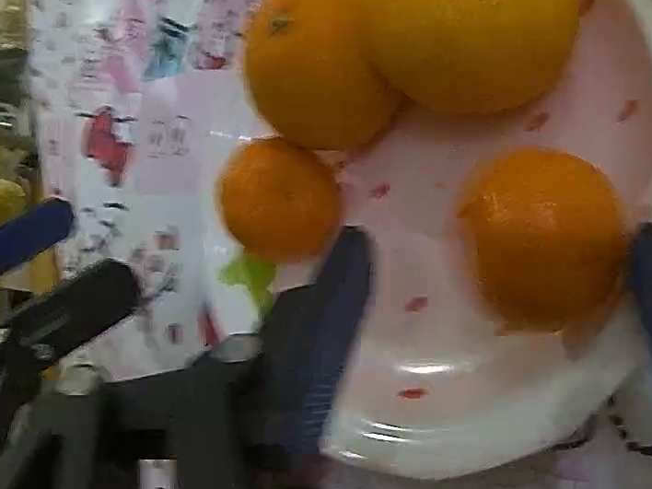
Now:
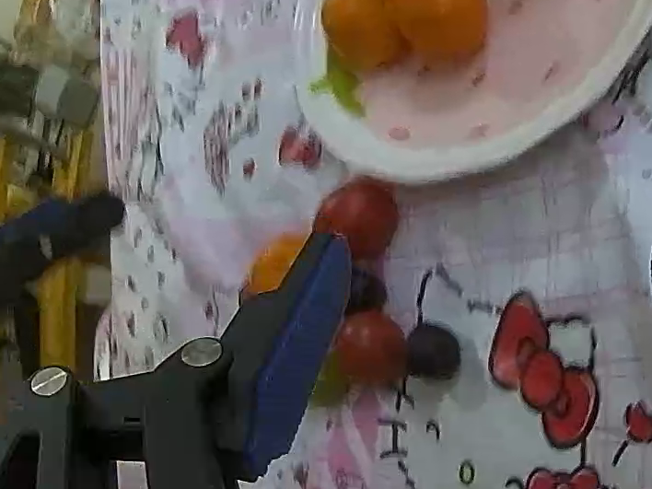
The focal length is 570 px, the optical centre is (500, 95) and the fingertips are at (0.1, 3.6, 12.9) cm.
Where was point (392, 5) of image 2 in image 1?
[303, 197]
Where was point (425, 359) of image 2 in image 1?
out of view
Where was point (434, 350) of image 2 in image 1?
out of view
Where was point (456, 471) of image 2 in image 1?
out of view
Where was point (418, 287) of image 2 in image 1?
out of view
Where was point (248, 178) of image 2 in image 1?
[173, 343]
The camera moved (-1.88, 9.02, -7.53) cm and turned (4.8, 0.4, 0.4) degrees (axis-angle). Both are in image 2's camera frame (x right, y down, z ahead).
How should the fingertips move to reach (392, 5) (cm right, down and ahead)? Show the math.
Same point in image 1: (303, 197)
Lens distortion: small
Without the rotation = (303, 197) rotated by (-4.8, -0.4, -0.4) degrees = (296, 249)
Parallax in y = 249 - 5 = 244 px
Pixels from centre = 249 - 95 = 154 px
Depth = (focal length * move down - pixels from centre * move ahead) / parallax = (570 * 9.02 - 154 * (-7.53)) / 244 = (5141.4 - (-1159.62)) / 244 = 6301.02 / 244 = 25.8 cm
Right of the camera = (x - centre x) * depth / focal length = (392 - 500) * 25.8 / 570 = -4.9 cm
Down from the camera = (y - centre y) * depth / focal length = (5 - 95) * 25.8 / 570 = -4.1 cm
Offset = (right, down, depth) - fingertips = (-4.9, -4.1, 25.8) - (0.1, 3.6, 12.9) = (-5.0, -7.7, 12.9) cm
Between the fingers? no
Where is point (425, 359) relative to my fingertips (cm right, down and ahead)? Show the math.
Same point in image 1: out of view, so can't triangulate
Depth ~ 19.6 cm
Right of the camera ~ -2.8 cm
Down from the camera ~ 9.9 cm
Offset = (right, down, depth) - fingertips = (-2.8, 9.9, 19.6) - (0.1, 3.6, 12.9) = (-2.9, 6.3, 6.7) cm
Between the fingers? no
